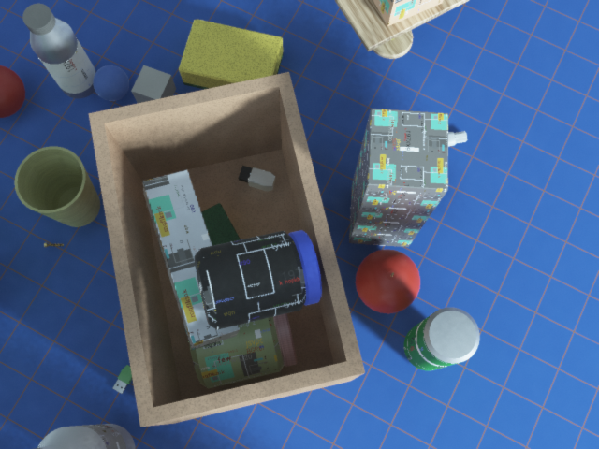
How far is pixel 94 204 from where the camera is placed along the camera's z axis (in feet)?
2.58

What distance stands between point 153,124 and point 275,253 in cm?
19.7

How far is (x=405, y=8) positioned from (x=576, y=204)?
12.23 inches

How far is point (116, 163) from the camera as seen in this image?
0.68 metres

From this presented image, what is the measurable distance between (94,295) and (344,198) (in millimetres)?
313

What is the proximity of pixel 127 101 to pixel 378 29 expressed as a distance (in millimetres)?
321

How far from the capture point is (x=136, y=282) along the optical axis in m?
0.65

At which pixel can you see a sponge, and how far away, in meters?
(227,55), 0.829 meters

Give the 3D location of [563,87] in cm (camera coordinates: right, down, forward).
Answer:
(33.3, -17.3, 86.4)

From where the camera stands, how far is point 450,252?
2.646 feet

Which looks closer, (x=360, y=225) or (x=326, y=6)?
(x=360, y=225)

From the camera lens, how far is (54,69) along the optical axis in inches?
30.83

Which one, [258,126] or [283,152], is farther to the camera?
[283,152]

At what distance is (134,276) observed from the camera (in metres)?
0.64

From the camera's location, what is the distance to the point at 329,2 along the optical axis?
2.932ft

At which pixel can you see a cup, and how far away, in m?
(57, 186), 0.801 m

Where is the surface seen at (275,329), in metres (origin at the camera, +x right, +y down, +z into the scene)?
(-0.024, 0.107, 0.698)

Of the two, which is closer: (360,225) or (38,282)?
(360,225)

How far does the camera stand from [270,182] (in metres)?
0.81
